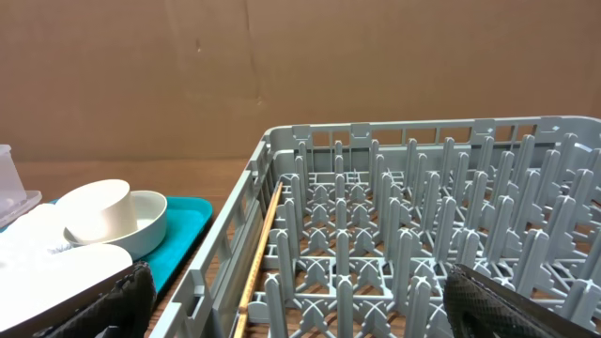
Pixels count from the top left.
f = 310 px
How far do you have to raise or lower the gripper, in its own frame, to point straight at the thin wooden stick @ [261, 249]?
15.1 centimetres down.
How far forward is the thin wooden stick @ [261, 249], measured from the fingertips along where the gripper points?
19.8 centimetres.
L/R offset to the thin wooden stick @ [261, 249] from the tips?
4.2 centimetres to the left.
